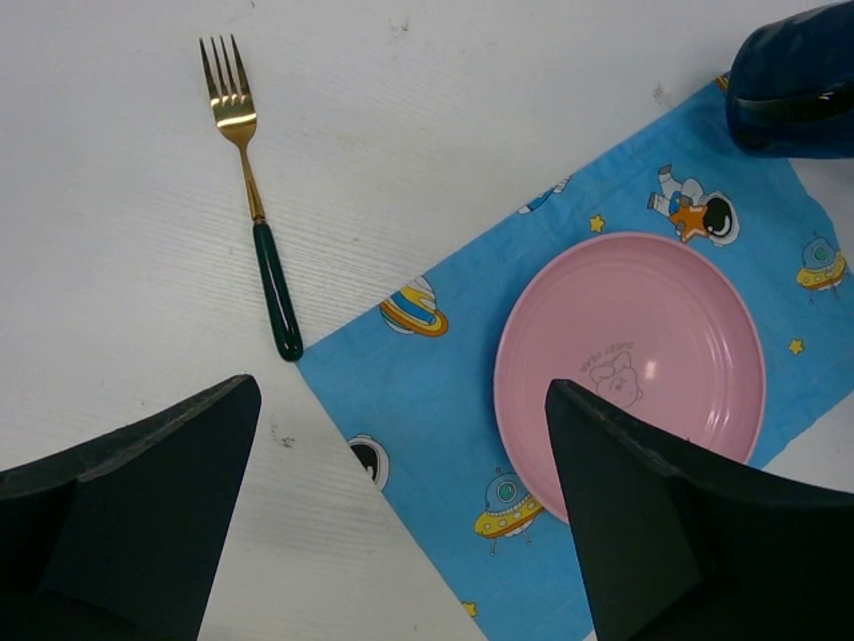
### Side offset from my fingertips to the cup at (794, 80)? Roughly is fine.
It comes to 0.22 m to the right.

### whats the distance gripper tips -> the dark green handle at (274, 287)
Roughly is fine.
My estimate: 0.18 m.

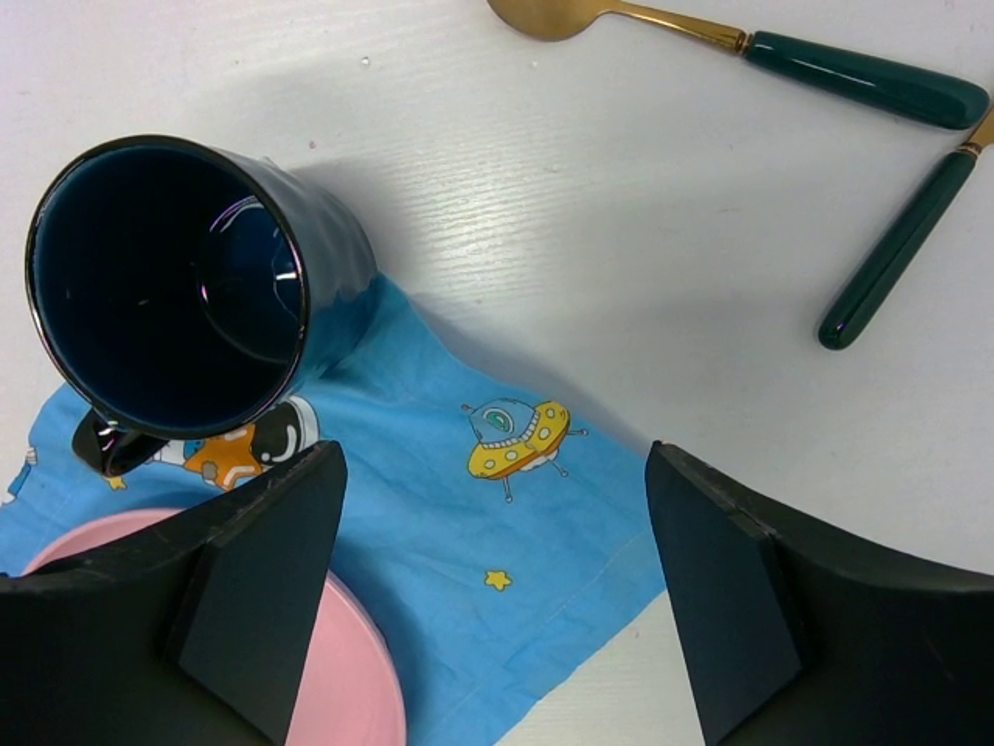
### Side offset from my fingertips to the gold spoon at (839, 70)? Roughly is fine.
It comes to 0.12 m to the right.

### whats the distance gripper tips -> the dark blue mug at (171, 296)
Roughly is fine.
My estimate: 0.16 m.

